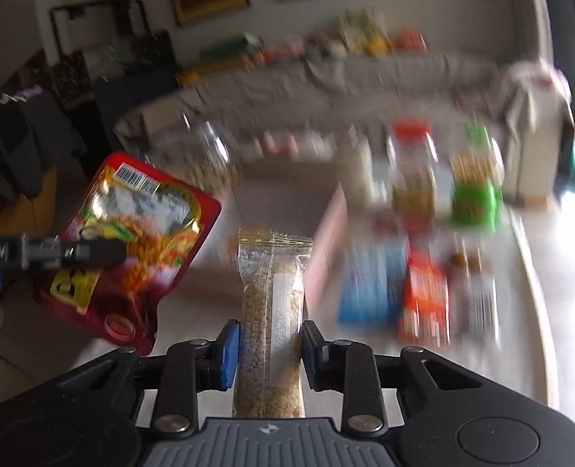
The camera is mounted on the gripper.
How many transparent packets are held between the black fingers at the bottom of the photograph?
One packet

Now find how far the point at (x=477, y=182) is from the red packet at (x=424, y=304). I need it in centimeters. Leave out the unit.
23.6

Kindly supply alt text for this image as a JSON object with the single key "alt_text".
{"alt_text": "Robotic grippers holding packaged goods above a pale table with blurred items in the background"}

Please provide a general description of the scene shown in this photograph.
A black gripper in the foreground holds a tall, transparent packet of pale brown contents, while a dark device at the left holds a deep red packet. Behind them, a pale table carries an open box, several packets and some containers, all out of focus.

Checking: how far is the red-lidded jar at (x=414, y=172) from the spot at pixel (x=333, y=370) (centimeters)? Leave out the unit.
45.6

Say which is more distant from the camera: the point at (x=477, y=182) or the dark packet at (x=477, y=296).
point at (x=477, y=182)

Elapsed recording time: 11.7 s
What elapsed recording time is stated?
The stated elapsed recording time is 11.7 s.

